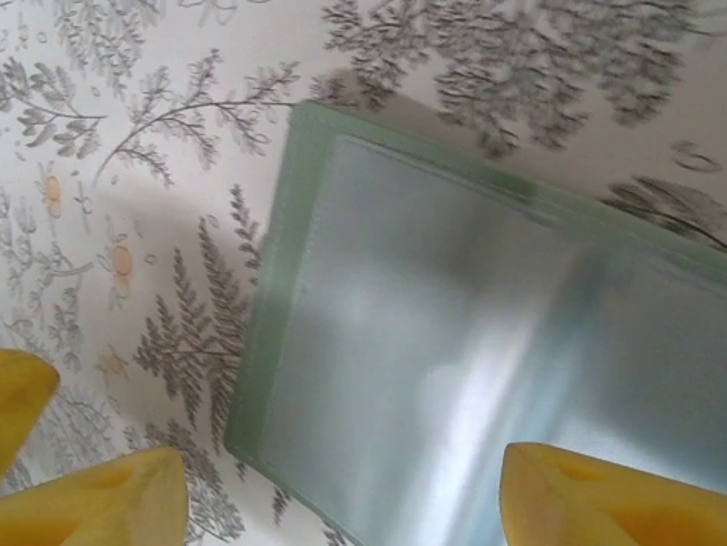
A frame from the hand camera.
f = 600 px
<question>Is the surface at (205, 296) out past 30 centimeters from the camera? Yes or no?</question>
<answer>No.</answer>
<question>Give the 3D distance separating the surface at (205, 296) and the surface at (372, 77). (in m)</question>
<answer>0.091 meters.</answer>
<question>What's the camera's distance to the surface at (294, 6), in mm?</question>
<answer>150 millimeters.</answer>
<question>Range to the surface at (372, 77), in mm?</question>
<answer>138 millimeters.</answer>
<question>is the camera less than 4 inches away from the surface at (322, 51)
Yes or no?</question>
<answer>No.</answer>
